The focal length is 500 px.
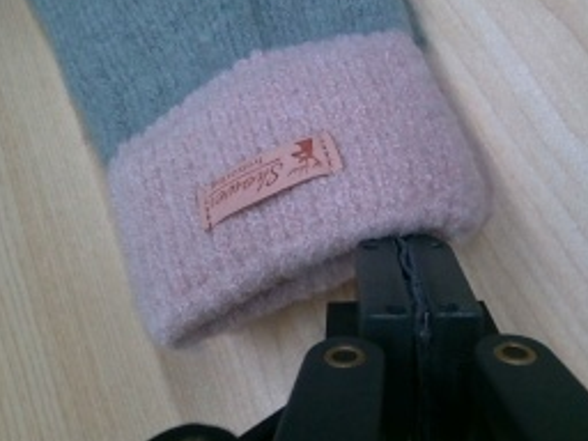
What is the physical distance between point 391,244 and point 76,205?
0.110m

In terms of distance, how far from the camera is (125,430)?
0.141 m

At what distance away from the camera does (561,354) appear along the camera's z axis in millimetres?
115

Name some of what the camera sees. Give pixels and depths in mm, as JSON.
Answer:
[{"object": "small orange-pink label", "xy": [269, 180], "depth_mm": 119}]

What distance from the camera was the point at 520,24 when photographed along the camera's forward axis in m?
0.139

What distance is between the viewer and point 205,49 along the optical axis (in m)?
0.149

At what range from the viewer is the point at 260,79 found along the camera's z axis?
5.34 inches

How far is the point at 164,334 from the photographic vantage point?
119 mm

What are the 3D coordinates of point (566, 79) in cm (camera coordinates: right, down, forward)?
(7.6, -4.0, 13.2)

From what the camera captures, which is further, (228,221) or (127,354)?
(127,354)

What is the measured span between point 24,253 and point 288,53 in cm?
10.2

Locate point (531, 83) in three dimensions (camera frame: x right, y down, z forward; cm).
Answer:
(6.7, -3.8, 13.4)

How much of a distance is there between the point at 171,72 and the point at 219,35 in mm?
18

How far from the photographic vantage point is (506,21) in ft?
0.461

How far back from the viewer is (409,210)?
92 mm

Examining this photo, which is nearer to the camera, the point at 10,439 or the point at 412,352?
the point at 412,352

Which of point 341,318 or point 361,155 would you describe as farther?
point 361,155

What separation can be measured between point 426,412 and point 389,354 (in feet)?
0.036
